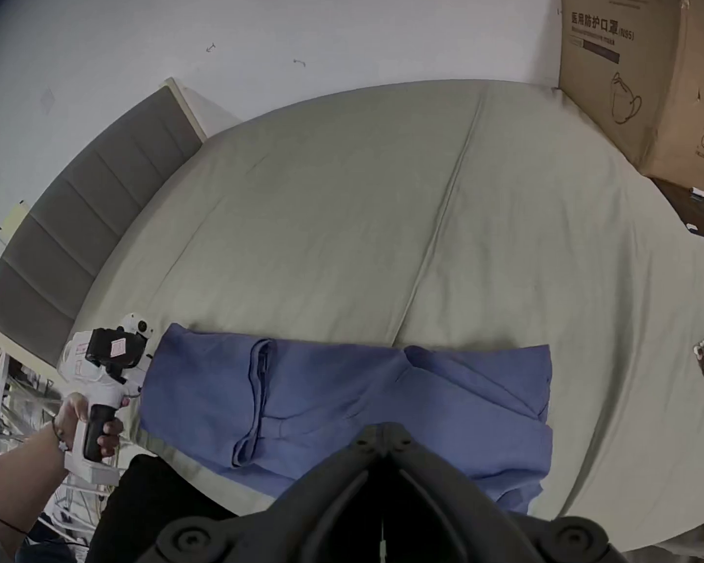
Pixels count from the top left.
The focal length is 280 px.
Q1. Is the spot at pixel column 418, row 476 located more distant from the camera compared to the spot at pixel column 350, row 105? (yes/no)
A1. no

Q2. Distance from camera to the spot at pixel column 320, row 315 minus distance to the spot at pixel column 363, row 466: what is it?
A2. about 9.6 inches

Q3. Range to the spot at pixel column 180, row 131?
A3. about 39.0 inches

Q4. Between the spot at pixel column 251, row 448 and the spot at pixel column 181, row 200, which is further from where the shot was taken?
A4. the spot at pixel column 181, row 200

